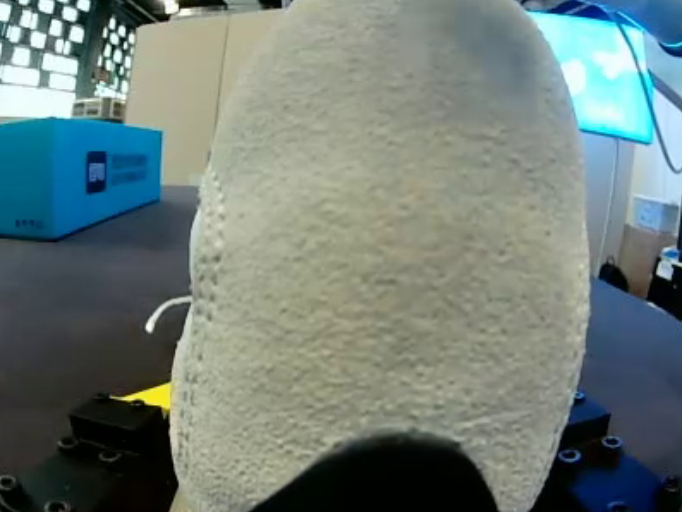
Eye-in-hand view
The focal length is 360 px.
Report the depth value at the spot at <617, 318>. Answer in inches. Roughly is fine. Reply in plain English. I'd say 10 inches.
What's the depth of the spot at <153, 153> in this frame? Answer in inches. Roughly is fine. Reply in plain English. About 23 inches.
Less than 0.7 inches from the camera: is that where the spot at <361, 368> is? Answer yes or no. no
Note to self: check how much farther the spot at <188, 182> is from the camera than the spot at <468, 246>. Answer in inches. Roughly is fine. Reply in plain English. Around 92 inches deeper.
Would you say the spot at <626, 323> is behind the spot at <607, 38>, depth-wise, from the camera's view? Answer yes or no. no
